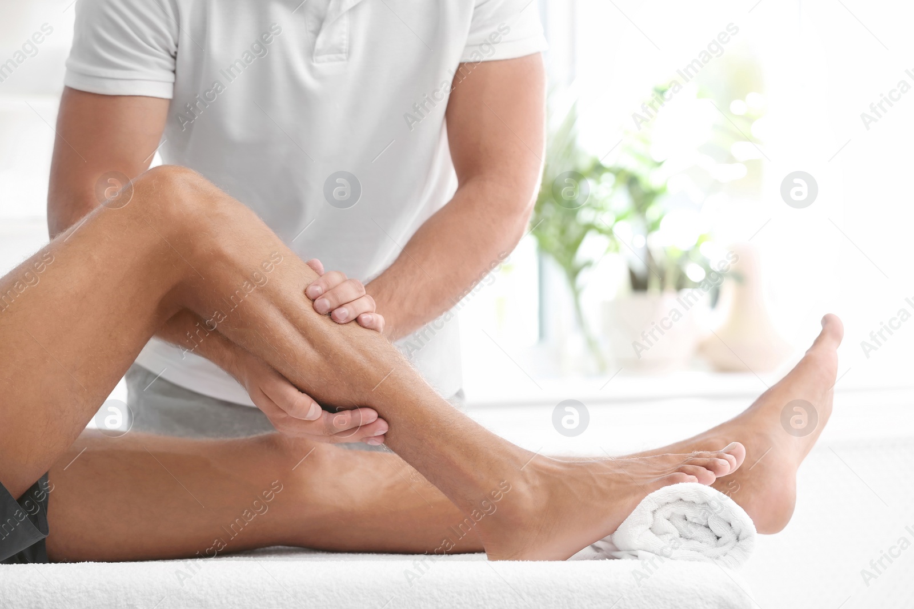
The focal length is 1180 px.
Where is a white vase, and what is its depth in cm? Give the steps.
Position in the image: (745, 322)
Endpoints: (742, 243), (747, 371)
Size in the image = sqrt((747 - 742)^2 + (371 - 243)^2) = 128 px
Physical size ≈ 23.3 cm
Depth = focal length * physical size / size in the image = 1180 * 23.3 / 128 = 214.8 cm
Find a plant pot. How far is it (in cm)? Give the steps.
Position in the image: (656, 329)
Endpoints: (606, 341), (708, 316)
Size in the image = sqrt((708 - 606)^2 + (341 - 316)^2) = 105 px
Physical size ≈ 18.8 cm
Depth = focal length * physical size / size in the image = 1180 * 18.8 / 105 = 211.3 cm
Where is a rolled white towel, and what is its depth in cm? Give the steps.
Position in the image: (681, 528)
Endpoints: (569, 559), (750, 522)
Size in the image = sqrt((750 - 569)^2 + (559 - 522)^2) = 185 px
Physical size ≈ 15.3 cm
Depth = focal length * physical size / size in the image = 1180 * 15.3 / 185 = 97.6 cm
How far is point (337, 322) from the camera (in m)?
1.029
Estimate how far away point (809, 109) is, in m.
2.176
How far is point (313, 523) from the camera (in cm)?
112.5
